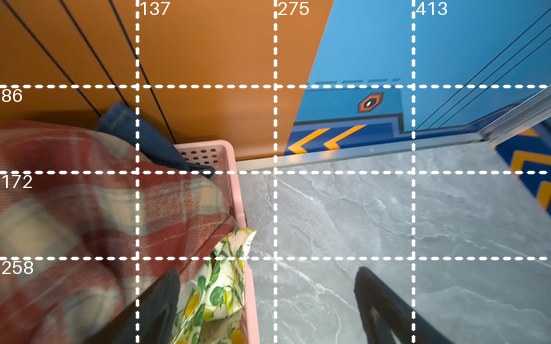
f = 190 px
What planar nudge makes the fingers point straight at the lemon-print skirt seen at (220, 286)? The in-plane displacement between the gripper axis and the lemon-print skirt seen at (220, 286) amounts to 5.4 cm left and 12.9 cm down.
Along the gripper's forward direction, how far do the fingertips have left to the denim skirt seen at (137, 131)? Only counting the approach direction, the denim skirt seen at (137, 131) is forward of the fingertip plane by 16.9 cm.
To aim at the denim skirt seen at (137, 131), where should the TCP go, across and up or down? The end effector points straight at the denim skirt seen at (137, 131) after shifting 15.6 cm left and 2.0 cm up.
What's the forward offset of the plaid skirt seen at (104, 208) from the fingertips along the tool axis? The approach depth from the fingertips to the plaid skirt seen at (104, 208) is about 8.6 cm.
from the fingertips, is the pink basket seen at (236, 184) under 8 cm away no
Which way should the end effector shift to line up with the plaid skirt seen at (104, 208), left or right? Horizontally, the plaid skirt seen at (104, 208) is offset from the gripper to the left.
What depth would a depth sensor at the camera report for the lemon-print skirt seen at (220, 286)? Along the camera's viewing axis, the lemon-print skirt seen at (220, 286) is 22.6 cm out.
